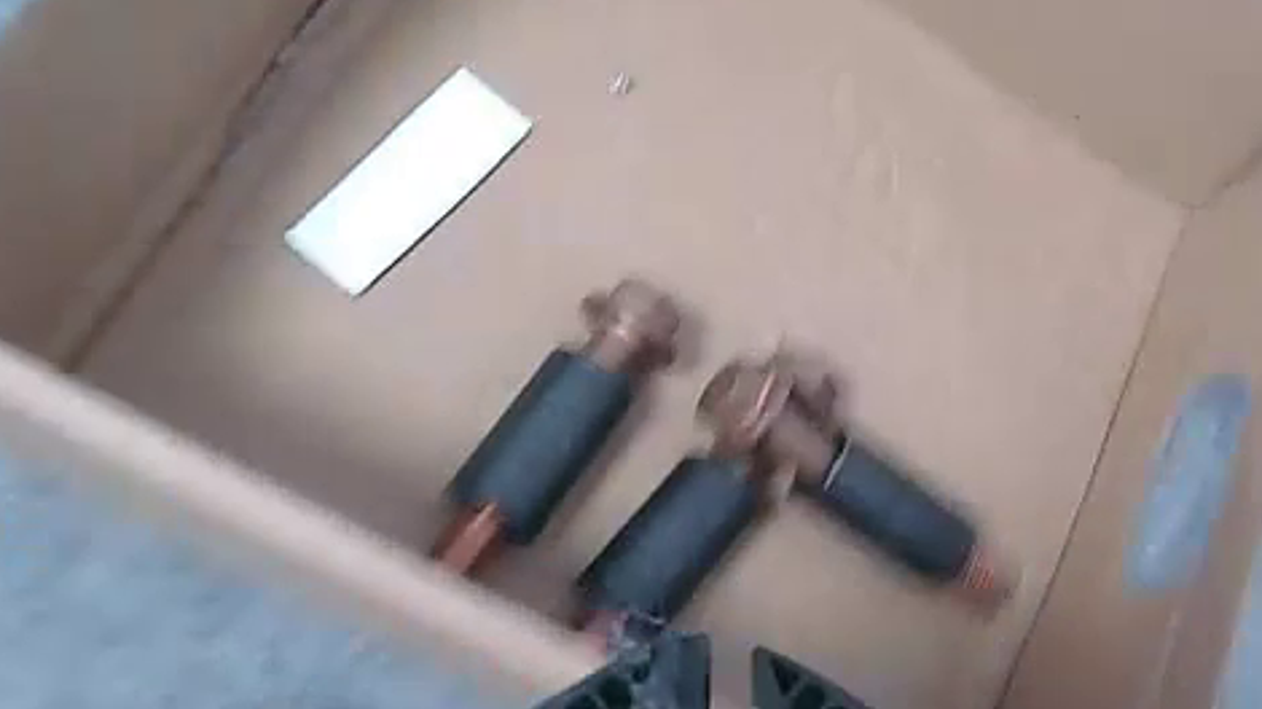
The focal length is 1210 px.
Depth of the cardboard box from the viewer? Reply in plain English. Measured from the camera, the cardboard box is 28.1 centimeters away.
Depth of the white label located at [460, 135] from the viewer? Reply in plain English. Measured from the camera, the white label located at [460, 135] is 23.8 centimeters away.
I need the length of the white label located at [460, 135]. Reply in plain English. In the real world, the longest dimension of the white label located at [460, 135] is about 5.0 centimeters.
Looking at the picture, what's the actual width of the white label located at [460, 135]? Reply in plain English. For the white label located at [460, 135], the width is 1.8 centimeters.
